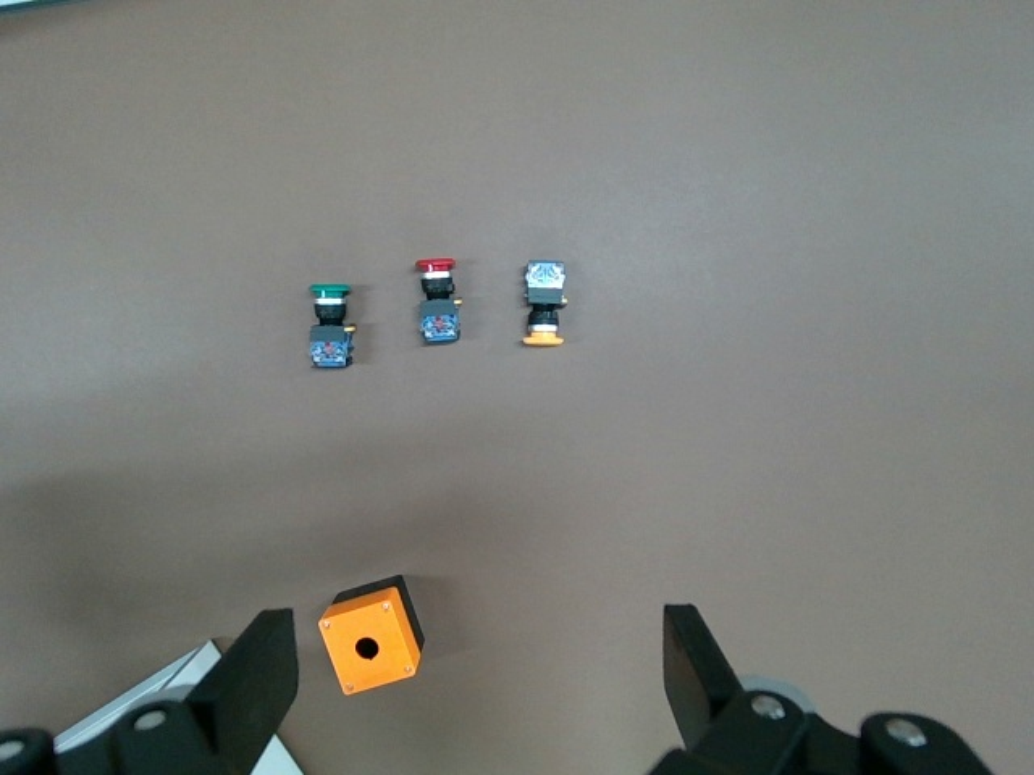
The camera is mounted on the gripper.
Input: How wide does the orange block at pixel (x=372, y=630) measure, in metres? A rough figure will do. Digits only.
Output: 0.09
Input: Give the depth of the orange block at pixel (x=372, y=630) relative to the camera. Use metres. A rough figure will do. Digits only.
Output: 0.58
